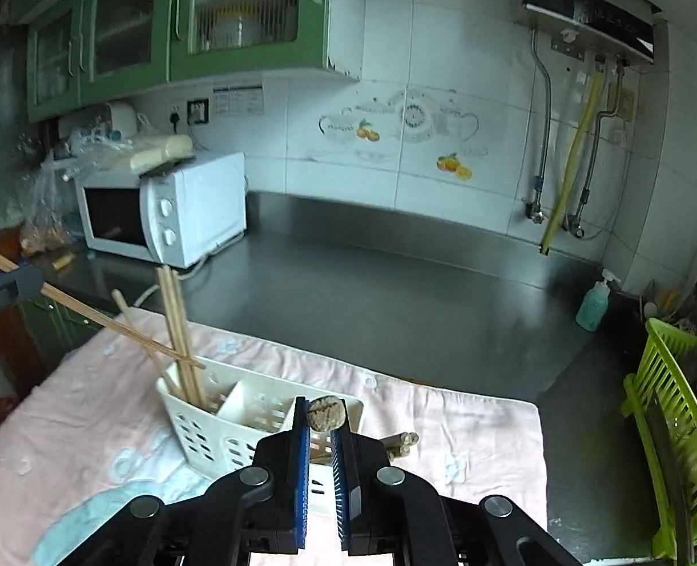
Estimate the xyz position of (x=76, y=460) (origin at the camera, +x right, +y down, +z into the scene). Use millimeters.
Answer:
(-358, 228, 315)

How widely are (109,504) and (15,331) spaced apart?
1.173 m

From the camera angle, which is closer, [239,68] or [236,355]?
[236,355]

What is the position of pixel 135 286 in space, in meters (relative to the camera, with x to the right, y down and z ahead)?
(-0.512, -0.003, 0.741)

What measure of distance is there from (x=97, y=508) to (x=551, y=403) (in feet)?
2.355

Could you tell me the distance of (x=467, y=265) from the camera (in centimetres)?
98.8

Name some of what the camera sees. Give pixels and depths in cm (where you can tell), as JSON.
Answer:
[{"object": "white caddy", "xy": [214, 435], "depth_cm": 29.0}, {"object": "white microwave", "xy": [168, 213], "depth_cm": 73.4}, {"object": "green dish rack", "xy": [671, 447]}, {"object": "bare steel counter", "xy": [402, 287], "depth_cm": 84.4}, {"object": "pink cloth", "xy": [459, 429], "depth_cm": 45.4}]

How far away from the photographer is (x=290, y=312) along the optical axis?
2.287 feet

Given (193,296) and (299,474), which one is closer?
(299,474)

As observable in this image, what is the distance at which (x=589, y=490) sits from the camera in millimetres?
367

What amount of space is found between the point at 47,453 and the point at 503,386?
74.2cm

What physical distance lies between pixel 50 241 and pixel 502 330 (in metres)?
1.374

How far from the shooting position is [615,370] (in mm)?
631

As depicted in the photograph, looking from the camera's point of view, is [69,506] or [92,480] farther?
[92,480]

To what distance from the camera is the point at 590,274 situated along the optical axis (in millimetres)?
877

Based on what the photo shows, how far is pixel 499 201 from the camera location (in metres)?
0.902

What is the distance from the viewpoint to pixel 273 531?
0.202 ft

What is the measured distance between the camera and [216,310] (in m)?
0.678
